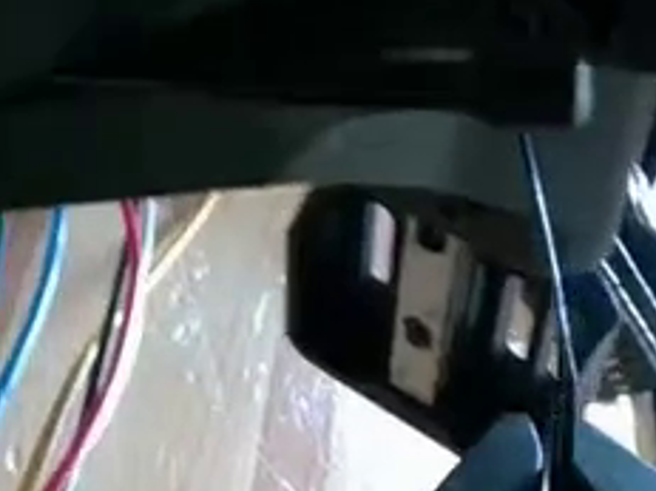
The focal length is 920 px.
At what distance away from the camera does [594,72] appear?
3.80 inches

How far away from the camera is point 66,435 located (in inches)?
7.77

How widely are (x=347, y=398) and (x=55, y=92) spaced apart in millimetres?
238

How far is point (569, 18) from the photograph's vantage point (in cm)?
9.5

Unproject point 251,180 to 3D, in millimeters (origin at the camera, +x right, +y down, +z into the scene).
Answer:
(-6, -6, 82)

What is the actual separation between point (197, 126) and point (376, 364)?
0.320ft

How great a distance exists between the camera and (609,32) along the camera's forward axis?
98mm

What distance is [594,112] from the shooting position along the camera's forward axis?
0.100m

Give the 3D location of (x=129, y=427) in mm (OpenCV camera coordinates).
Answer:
(-44, 41, 213)

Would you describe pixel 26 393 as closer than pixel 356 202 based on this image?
No

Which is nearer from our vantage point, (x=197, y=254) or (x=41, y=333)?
(x=41, y=333)

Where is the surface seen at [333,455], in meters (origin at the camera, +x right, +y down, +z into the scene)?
(0.002, 0.064, 0.277)

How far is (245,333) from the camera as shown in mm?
263

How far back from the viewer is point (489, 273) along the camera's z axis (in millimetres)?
143

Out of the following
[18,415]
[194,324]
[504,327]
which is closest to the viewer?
[504,327]

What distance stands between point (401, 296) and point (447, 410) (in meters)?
0.022

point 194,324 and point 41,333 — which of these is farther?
point 194,324

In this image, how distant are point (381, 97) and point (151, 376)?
0.152 metres

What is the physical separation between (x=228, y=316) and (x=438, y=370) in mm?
116

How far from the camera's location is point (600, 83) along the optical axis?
9.8 cm

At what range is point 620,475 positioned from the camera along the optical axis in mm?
80

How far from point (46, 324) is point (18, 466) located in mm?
32

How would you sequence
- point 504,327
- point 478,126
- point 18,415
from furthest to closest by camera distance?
point 18,415, point 504,327, point 478,126
